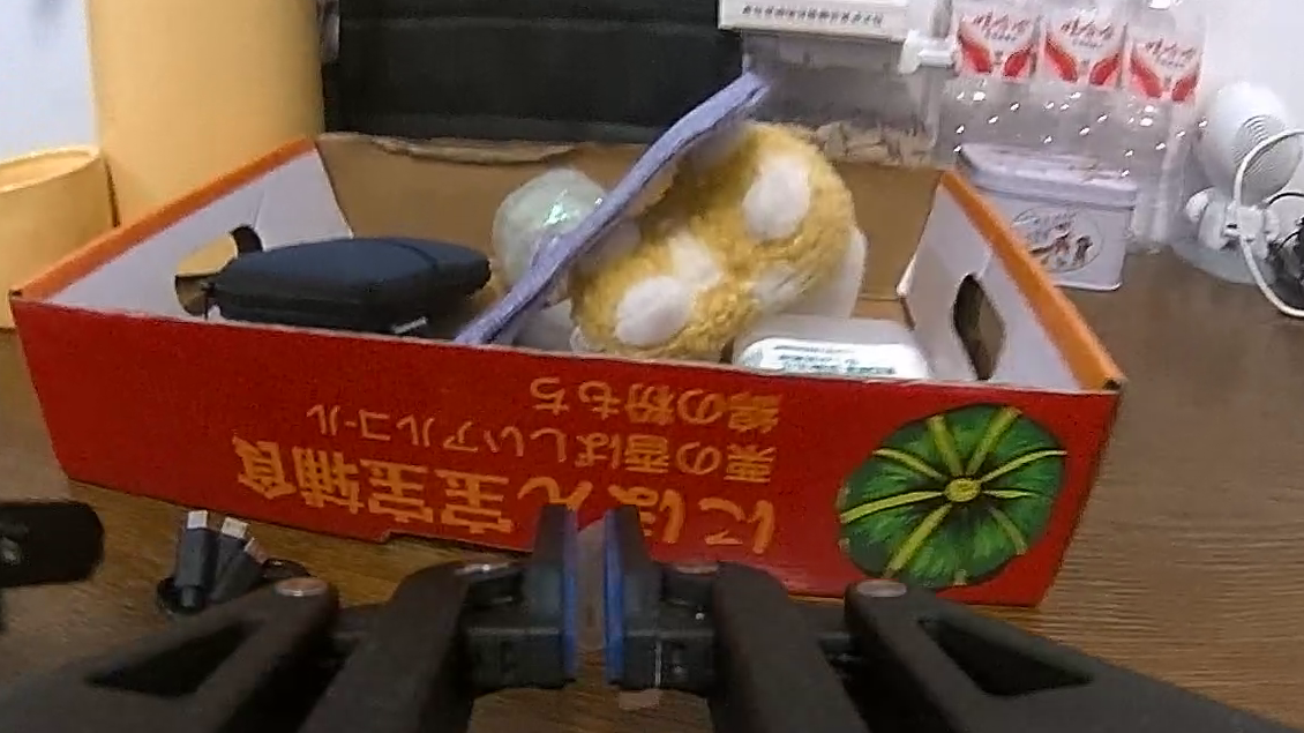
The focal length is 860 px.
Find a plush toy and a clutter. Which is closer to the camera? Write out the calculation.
Plush toy: pixel (748, 236), depth ≈ 25.7 cm
Clutter: pixel (1069, 210), depth ≈ 41.9 cm
Comparison: 25.7 < 41.9
Answer: plush toy
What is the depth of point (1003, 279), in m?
0.276
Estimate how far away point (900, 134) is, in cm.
44.4
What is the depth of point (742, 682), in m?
0.072
